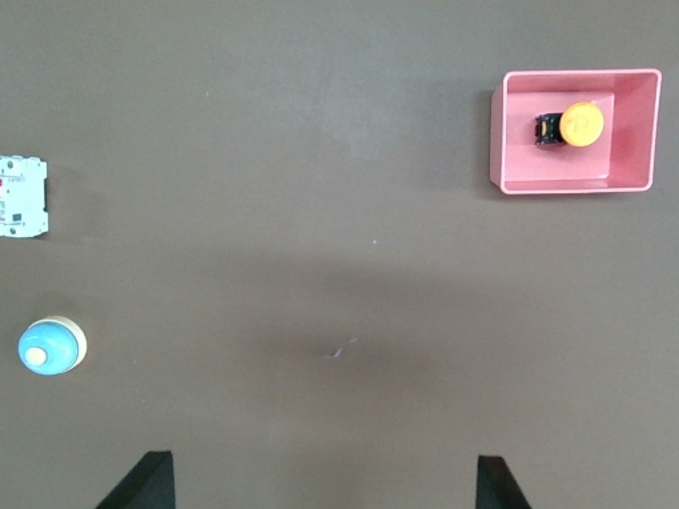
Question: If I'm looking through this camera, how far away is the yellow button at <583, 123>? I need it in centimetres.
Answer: The camera is 45.0 centimetres from the yellow button at <583, 123>.

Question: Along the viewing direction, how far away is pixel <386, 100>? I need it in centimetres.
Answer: Estimated at 53.4 centimetres.

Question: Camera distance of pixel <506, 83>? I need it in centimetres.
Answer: Maybe 46.0 centimetres.

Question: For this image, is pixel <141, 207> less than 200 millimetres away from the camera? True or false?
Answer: False.

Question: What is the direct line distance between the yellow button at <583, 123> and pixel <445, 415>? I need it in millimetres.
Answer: The distance is about 347 millimetres.

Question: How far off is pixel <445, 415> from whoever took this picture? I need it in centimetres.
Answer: Looks like 58.9 centimetres.

